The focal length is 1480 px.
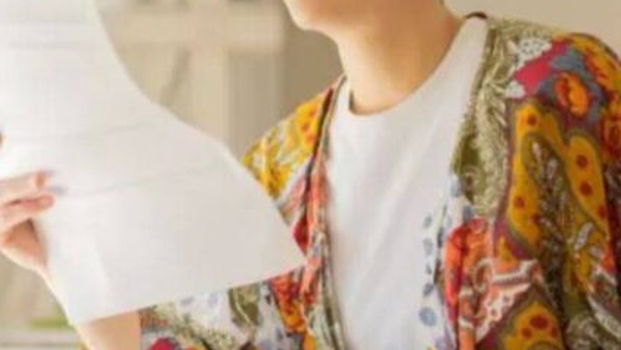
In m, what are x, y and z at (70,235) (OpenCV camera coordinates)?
(-0.17, 0.04, 1.01)

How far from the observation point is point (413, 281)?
4.15ft

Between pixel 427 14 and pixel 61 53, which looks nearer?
pixel 61 53

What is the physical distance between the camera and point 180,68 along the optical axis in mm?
5229

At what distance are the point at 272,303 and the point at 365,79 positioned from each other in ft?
0.72

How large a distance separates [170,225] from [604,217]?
37 cm

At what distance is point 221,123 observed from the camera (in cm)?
514

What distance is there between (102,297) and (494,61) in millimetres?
429

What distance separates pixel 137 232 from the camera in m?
0.99

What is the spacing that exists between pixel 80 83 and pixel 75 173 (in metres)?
0.07

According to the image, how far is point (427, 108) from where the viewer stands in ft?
4.32

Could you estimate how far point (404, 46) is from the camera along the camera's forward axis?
4.33 feet

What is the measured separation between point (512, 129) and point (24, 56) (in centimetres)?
45

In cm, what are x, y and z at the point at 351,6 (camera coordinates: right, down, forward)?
(3, -14, 127)

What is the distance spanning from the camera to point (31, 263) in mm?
1077

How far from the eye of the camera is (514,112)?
121 cm

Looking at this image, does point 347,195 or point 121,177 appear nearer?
point 121,177

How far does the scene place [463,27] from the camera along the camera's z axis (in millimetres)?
1351

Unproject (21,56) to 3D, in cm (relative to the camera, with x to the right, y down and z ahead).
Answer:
(-18, -8, 93)

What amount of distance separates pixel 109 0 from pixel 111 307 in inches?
176
